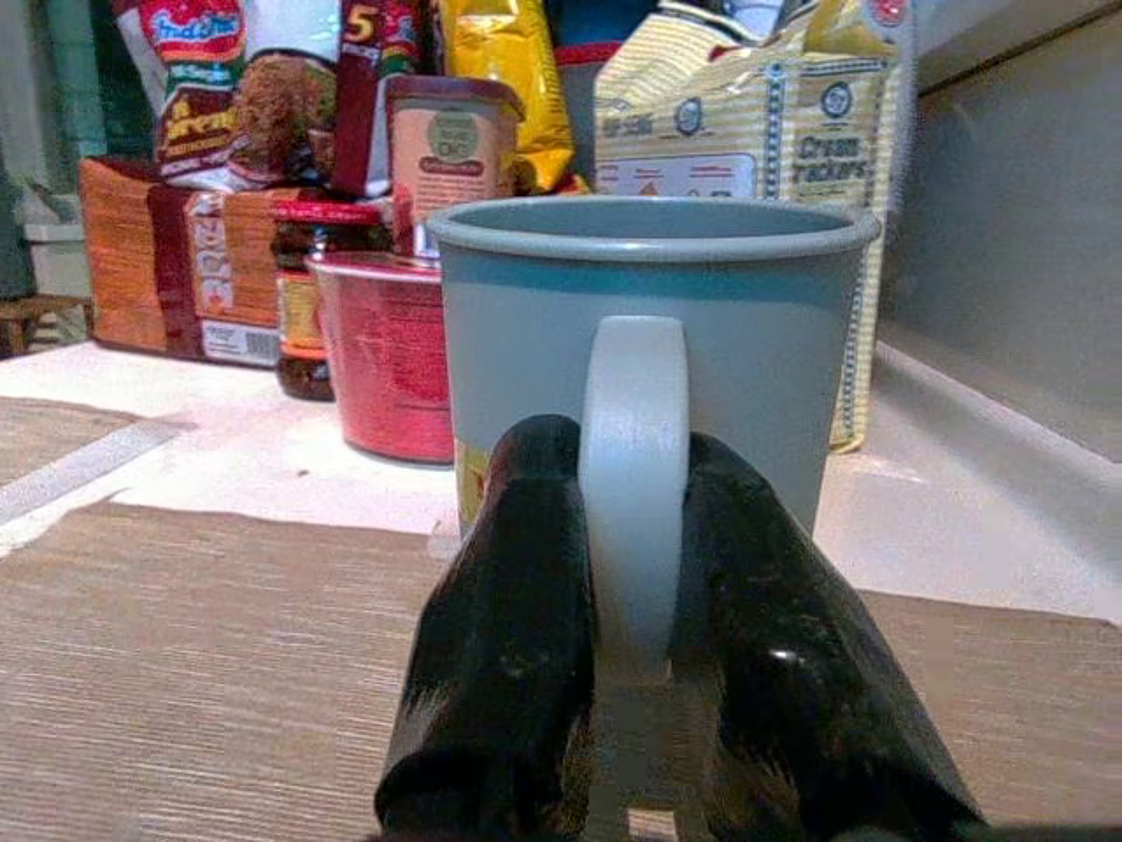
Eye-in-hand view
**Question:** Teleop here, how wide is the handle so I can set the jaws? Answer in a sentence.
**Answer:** The true width of the handle is 10 millimetres.

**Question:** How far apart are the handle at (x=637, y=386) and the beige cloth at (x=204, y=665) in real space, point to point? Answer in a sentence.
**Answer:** The distance of the handle at (x=637, y=386) from the beige cloth at (x=204, y=665) is about 138 millimetres.

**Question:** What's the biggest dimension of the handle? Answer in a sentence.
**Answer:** Tip to tip, the handle measures about 48 millimetres.

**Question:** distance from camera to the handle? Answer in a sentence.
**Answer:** In this image, the depth of the handle is roughly 85 millimetres.

